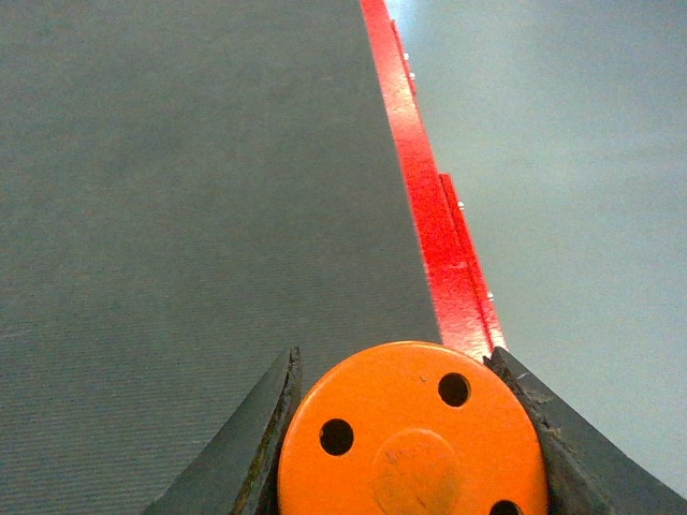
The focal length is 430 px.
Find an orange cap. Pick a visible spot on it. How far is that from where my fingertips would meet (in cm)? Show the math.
Where the fingertips would meet: pixel (387, 363), depth ≈ 10.1 cm
Orange cap: pixel (409, 429), depth ≈ 7.1 cm
Forward = object depth - fingertip depth = 7.1 - 10.1 = -3.0 cm
Right of the fingertips ≈ 0.1 cm
Down from the fingertips ≈ 0.4 cm
Total distance = √(forward² + right² + down²) = √((-3.0)² + 0.1² + 0.4²) = 3.0 cm
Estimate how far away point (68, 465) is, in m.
0.227
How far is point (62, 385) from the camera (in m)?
0.252
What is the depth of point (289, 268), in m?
0.303
